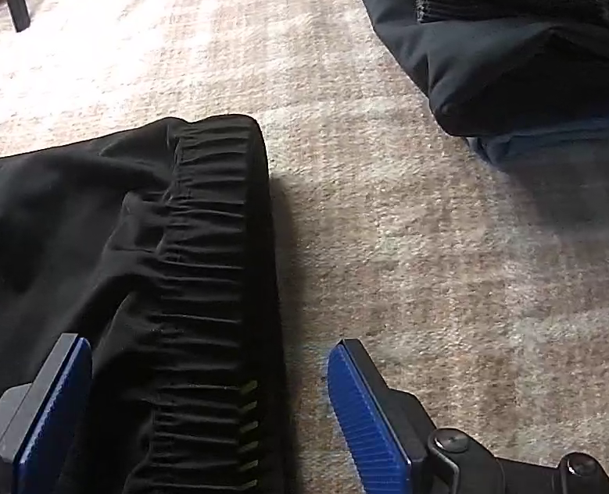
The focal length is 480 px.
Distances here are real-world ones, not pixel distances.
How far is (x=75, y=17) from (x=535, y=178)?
34.7cm

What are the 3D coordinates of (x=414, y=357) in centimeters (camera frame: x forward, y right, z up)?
(16.4, 4.0, -3.9)

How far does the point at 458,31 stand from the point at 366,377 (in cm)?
13.1

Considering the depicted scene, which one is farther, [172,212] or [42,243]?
[42,243]

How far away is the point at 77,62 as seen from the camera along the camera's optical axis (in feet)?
0.941

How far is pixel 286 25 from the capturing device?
0.883 feet

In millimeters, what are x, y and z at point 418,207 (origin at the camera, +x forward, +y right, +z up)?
(194, 47, 15)

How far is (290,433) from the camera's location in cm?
15.6

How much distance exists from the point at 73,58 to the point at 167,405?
27.3 cm

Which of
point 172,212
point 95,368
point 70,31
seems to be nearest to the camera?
point 95,368

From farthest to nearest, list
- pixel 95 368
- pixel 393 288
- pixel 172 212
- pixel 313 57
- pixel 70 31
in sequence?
pixel 70 31 > pixel 313 57 > pixel 393 288 > pixel 172 212 > pixel 95 368

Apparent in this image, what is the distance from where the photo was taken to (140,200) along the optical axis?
163 millimetres

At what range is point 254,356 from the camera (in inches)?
5.95

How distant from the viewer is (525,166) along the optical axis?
7.73 inches

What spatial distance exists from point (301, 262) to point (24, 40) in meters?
0.315

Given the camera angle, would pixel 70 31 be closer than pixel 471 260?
No

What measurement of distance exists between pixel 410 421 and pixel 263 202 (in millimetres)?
115

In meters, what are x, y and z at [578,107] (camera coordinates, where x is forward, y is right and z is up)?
(0.173, 0.118, 0.054)

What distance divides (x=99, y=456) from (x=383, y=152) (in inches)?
6.47

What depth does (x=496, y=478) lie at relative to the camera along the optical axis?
0.235 ft

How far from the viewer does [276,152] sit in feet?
0.718

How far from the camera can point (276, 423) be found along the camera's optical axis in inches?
5.79

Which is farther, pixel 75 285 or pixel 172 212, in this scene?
pixel 75 285
